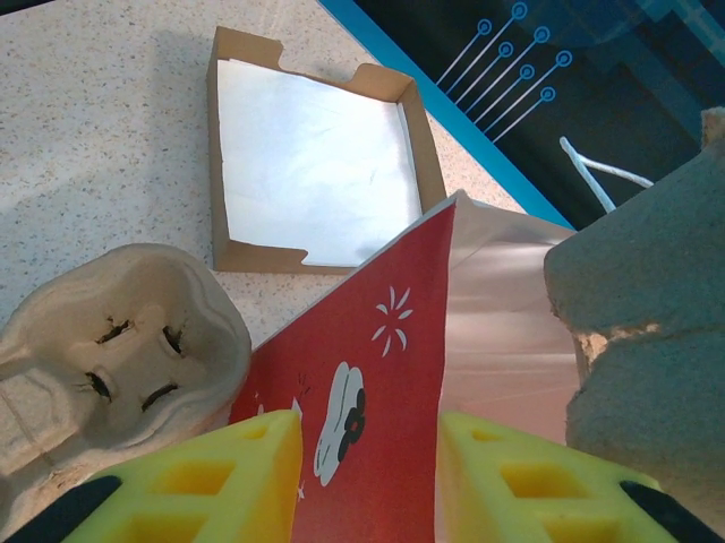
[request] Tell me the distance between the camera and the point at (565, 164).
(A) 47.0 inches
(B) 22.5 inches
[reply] (B) 22.5 inches
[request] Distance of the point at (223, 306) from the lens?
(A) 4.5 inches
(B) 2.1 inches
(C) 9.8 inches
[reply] (C) 9.8 inches
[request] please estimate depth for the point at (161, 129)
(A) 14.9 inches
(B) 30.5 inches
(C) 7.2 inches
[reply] (A) 14.9 inches
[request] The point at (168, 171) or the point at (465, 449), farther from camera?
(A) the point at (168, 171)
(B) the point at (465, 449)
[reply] (A) the point at (168, 171)
